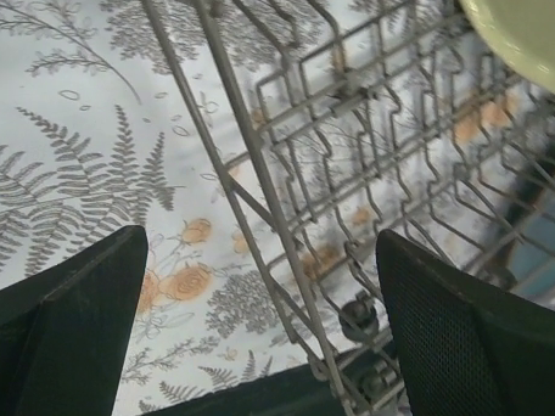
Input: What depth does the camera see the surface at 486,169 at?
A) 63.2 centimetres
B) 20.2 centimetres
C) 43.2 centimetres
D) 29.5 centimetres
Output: C)
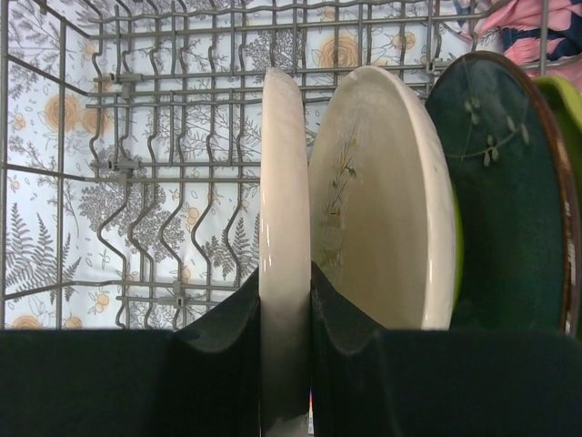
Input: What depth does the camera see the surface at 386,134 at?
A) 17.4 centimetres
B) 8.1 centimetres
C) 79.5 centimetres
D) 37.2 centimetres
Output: A)
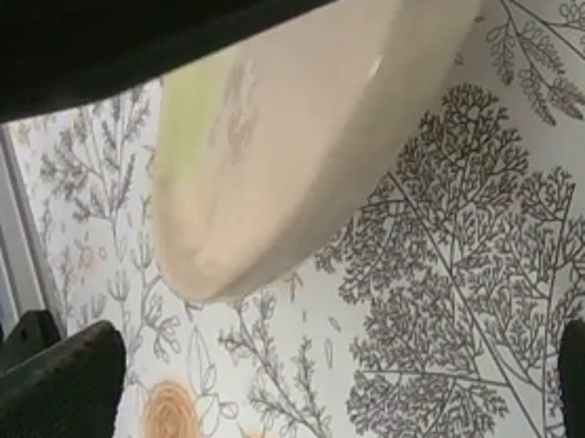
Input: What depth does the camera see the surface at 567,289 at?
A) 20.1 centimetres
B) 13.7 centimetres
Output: A)
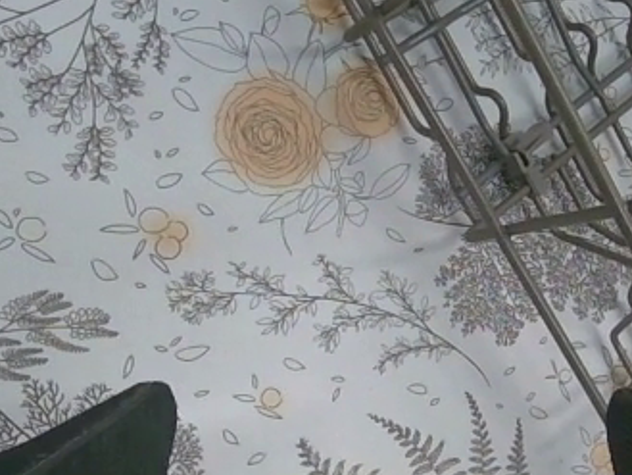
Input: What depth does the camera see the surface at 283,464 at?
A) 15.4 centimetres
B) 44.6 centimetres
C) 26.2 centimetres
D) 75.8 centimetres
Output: C)
